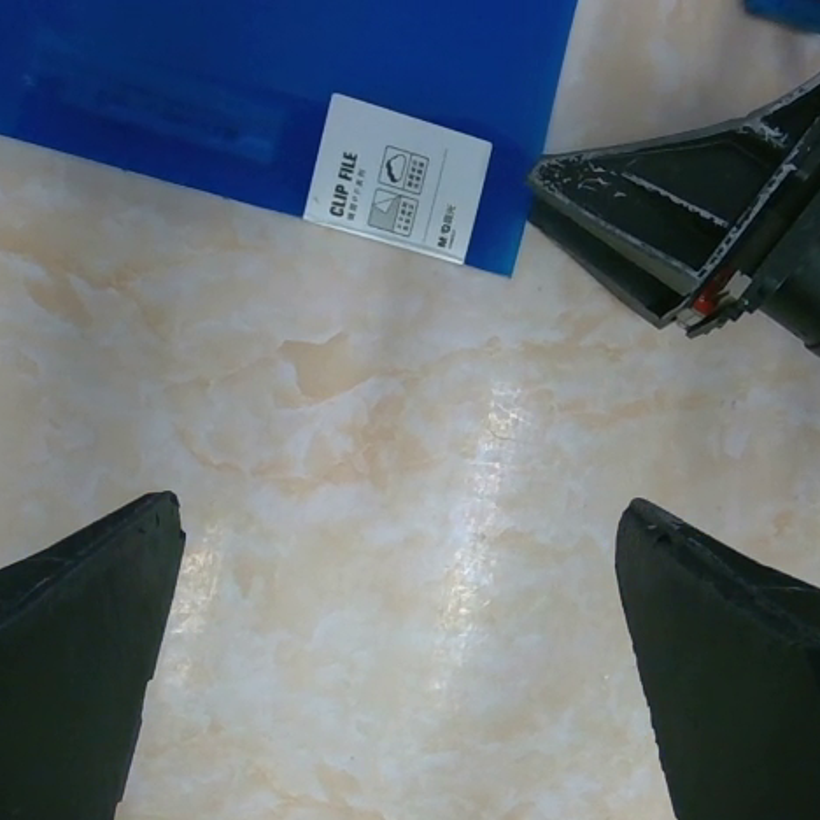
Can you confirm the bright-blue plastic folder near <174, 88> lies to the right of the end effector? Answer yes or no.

No.

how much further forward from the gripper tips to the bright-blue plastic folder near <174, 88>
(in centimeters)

21.9cm.

